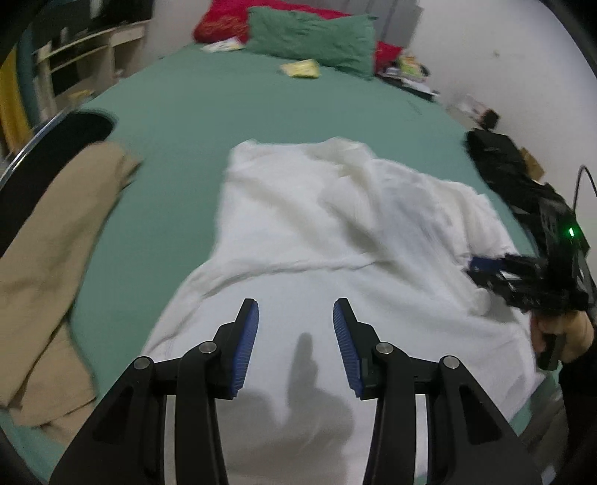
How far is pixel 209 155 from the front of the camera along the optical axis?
0.255 meters

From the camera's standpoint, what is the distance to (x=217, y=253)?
0.580 ft

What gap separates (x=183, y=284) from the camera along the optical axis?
0.154 meters

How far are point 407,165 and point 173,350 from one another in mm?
409

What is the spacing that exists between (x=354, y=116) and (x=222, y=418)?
1.739ft

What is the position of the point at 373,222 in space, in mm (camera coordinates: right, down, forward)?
(73, -20, 205)

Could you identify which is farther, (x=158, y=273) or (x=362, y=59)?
(x=362, y=59)

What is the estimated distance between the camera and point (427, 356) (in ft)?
0.503

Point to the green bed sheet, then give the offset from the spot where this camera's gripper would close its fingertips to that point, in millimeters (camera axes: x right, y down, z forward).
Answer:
(186, 123), offset (-170, -222, 165)

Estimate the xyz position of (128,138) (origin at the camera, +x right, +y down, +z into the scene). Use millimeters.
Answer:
(-253, -158, 253)

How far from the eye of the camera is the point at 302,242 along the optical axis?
20.0cm

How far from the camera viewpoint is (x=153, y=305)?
0.145 m

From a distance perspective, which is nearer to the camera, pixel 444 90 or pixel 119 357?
pixel 119 357

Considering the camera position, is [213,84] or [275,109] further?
[213,84]

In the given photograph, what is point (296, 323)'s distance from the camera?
159 millimetres

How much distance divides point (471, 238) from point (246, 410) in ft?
1.047

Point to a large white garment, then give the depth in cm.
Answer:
(317,231), 20.9 cm

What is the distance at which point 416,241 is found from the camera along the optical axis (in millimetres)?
214

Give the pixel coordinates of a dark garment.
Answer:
[86,124]

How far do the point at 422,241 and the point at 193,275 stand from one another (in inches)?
8.64
